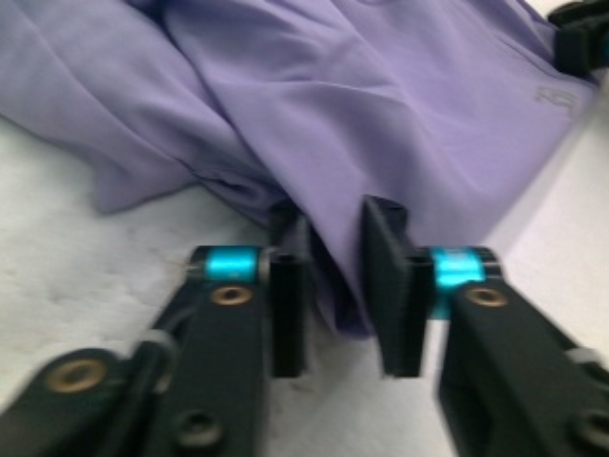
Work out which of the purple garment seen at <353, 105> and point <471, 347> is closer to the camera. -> Should be point <471, 347>.
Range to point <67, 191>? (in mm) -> It's roughly 95 mm from the lens.
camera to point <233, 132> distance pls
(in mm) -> The camera is 91 mm from point <233, 132>.
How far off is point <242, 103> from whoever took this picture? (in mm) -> I'd say 92 mm.
